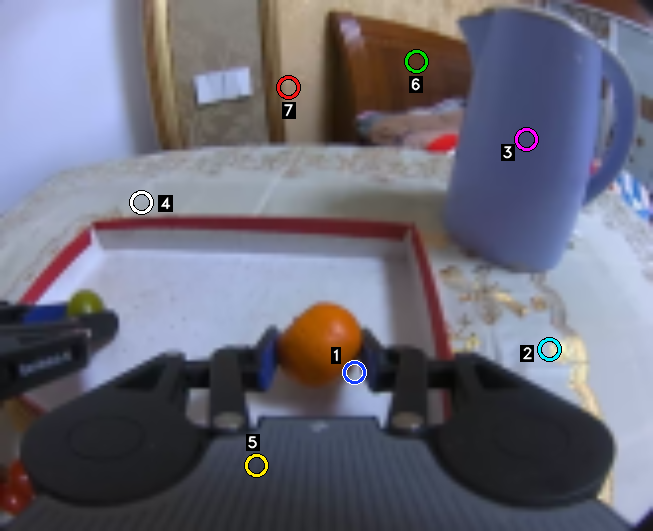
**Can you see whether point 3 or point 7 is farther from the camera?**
point 7

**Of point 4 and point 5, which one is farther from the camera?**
point 4

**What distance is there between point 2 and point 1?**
about 147 millimeters

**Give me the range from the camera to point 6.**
about 1076 millimeters

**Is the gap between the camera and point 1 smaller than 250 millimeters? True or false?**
true

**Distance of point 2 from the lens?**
about 167 millimeters

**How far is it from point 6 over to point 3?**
about 1201 millimeters

